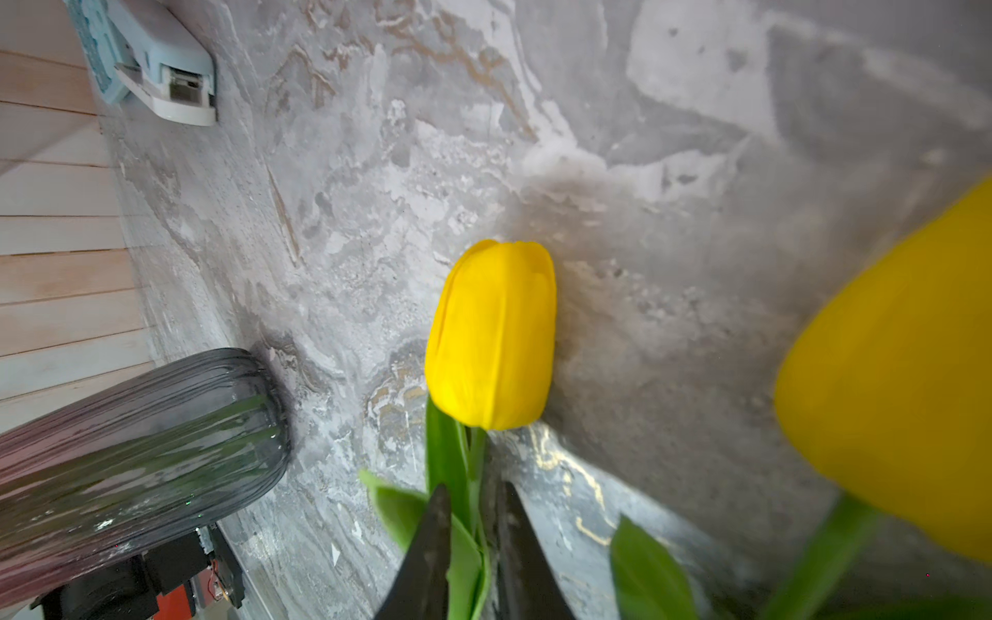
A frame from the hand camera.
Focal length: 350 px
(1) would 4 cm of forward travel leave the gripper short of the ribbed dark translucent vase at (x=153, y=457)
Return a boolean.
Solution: true
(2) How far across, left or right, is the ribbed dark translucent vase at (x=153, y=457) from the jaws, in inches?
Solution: Roughly 7.0 in to the left for the ribbed dark translucent vase at (x=153, y=457).
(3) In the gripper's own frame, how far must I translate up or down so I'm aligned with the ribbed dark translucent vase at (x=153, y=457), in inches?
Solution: The TCP, moving up or down in the end effector's frame to center on the ribbed dark translucent vase at (x=153, y=457), needs to go 2.6 in down.
